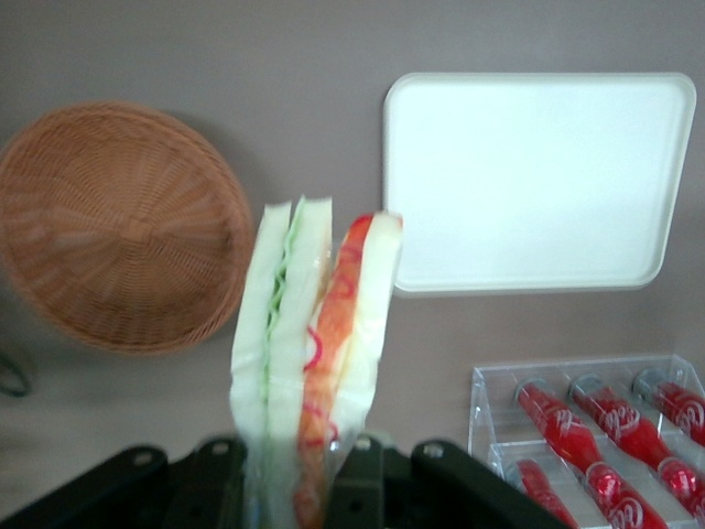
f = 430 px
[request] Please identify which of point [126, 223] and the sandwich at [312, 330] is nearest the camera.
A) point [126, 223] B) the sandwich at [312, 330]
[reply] B)
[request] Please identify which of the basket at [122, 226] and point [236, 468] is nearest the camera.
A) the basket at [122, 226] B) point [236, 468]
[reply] B)
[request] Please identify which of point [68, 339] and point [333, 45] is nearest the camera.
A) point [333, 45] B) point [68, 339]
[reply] A)
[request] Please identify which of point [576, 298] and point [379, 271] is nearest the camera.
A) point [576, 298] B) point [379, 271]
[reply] B)
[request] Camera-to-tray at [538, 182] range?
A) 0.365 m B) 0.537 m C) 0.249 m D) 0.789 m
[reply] B)
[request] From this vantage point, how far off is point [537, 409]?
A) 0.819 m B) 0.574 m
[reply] B)
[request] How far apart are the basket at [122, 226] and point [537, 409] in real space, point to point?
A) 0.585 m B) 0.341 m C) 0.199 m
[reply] A)
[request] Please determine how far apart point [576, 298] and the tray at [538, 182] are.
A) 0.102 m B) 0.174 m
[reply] B)
